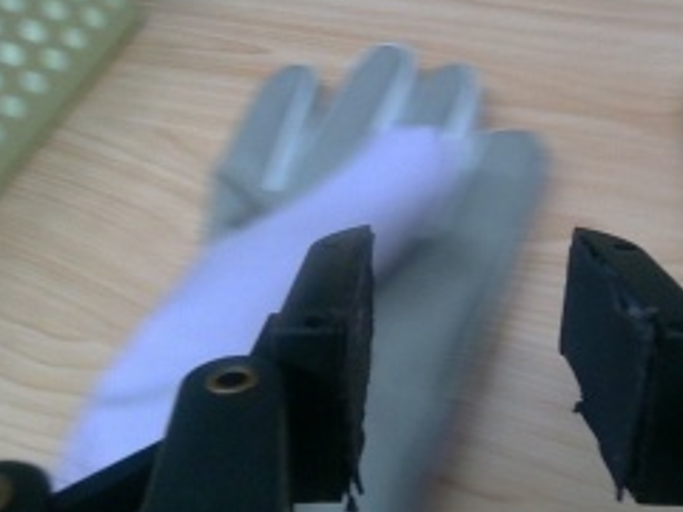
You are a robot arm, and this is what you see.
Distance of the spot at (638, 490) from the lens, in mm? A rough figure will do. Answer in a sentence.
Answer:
Looking through the camera, the spot at (638, 490) is about 76 mm away.
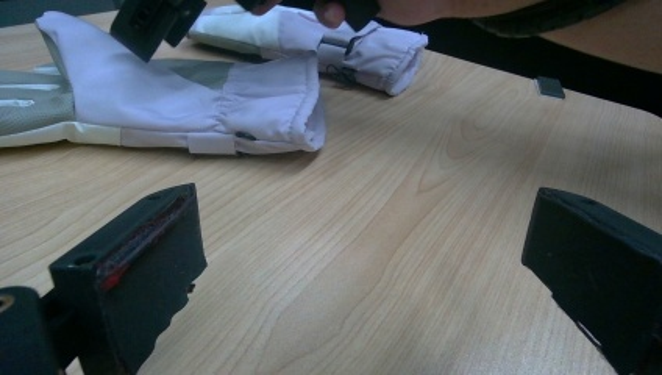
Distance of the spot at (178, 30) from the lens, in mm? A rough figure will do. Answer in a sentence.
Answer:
Looking through the camera, the spot at (178, 30) is about 237 mm away.
